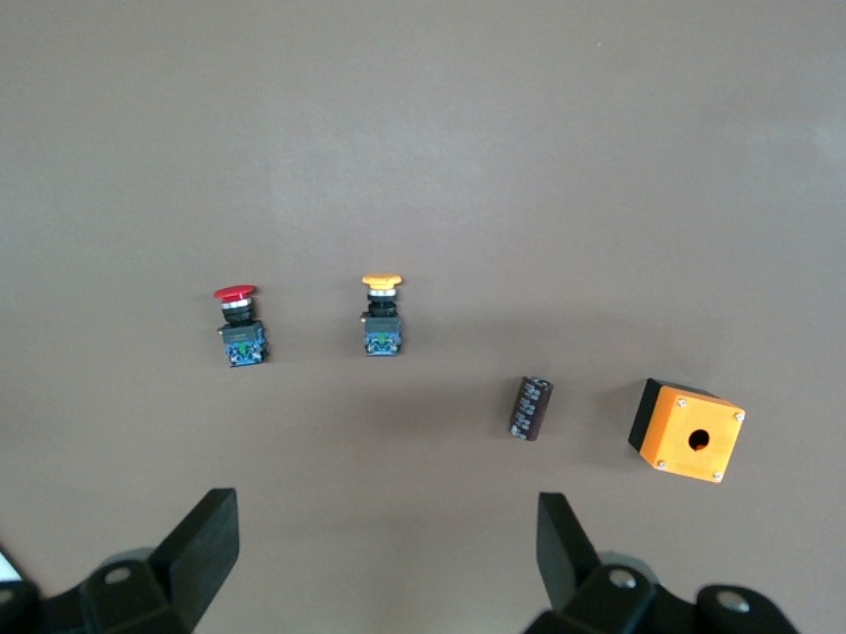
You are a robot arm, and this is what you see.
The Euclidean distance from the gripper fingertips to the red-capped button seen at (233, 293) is 382 millimetres.
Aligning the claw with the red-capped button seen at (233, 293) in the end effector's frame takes 172 millimetres left and 45 millimetres up.
